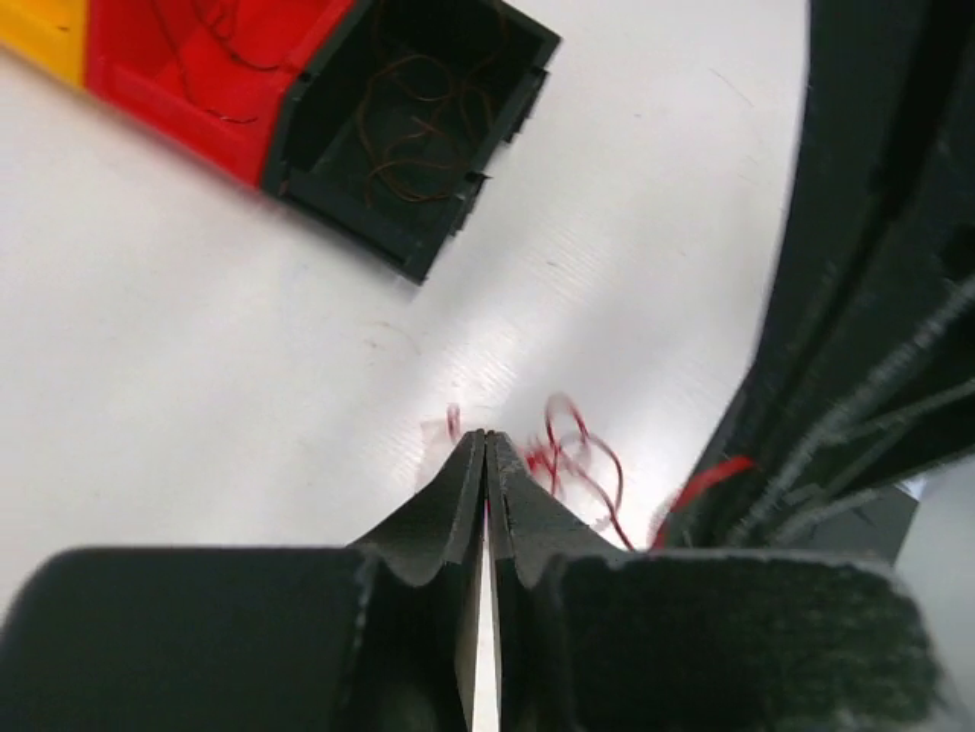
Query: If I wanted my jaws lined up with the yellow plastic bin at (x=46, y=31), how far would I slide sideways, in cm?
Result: left by 26.1 cm
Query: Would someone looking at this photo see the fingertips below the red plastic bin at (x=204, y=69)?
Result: yes
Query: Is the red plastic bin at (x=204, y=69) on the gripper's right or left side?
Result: left
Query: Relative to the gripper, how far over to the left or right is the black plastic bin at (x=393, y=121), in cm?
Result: left by 6.9 cm
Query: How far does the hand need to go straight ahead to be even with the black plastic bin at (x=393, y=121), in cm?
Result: approx. 33.1 cm
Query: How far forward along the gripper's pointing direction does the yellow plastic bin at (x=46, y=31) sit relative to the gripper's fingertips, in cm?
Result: approx. 29.7 cm
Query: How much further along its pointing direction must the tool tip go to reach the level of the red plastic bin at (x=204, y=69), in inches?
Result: approx. 13.3 in
